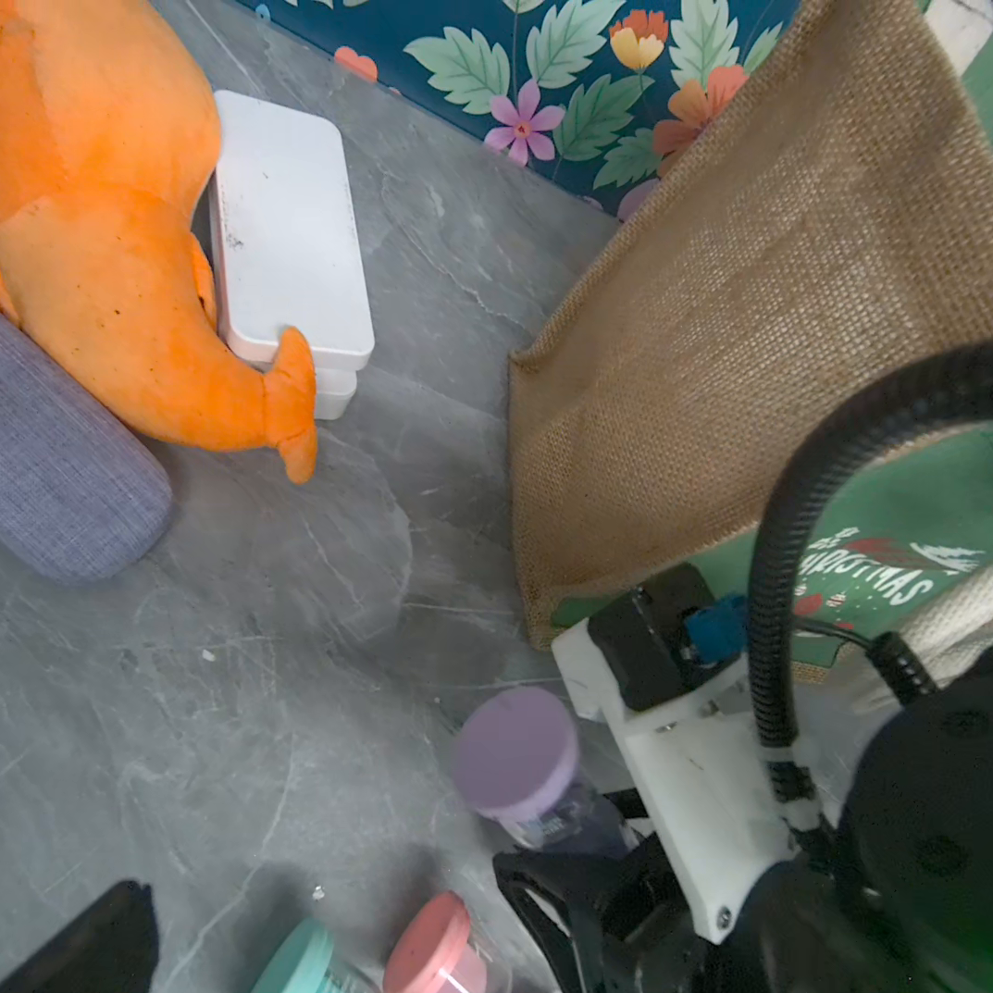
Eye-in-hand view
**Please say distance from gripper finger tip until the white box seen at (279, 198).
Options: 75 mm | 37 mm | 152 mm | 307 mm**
307 mm

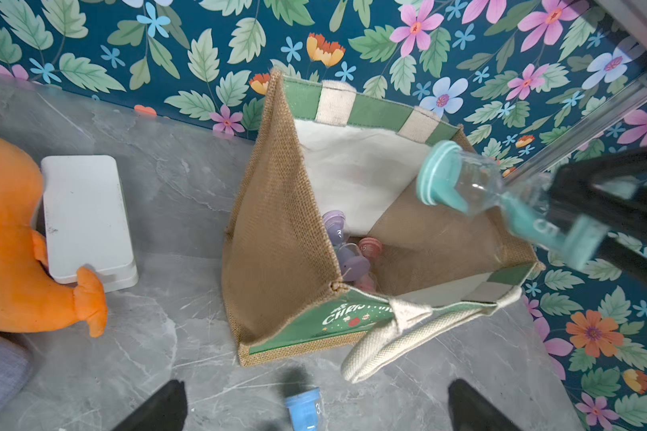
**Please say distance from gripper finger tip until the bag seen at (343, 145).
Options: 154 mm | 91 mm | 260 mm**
260 mm

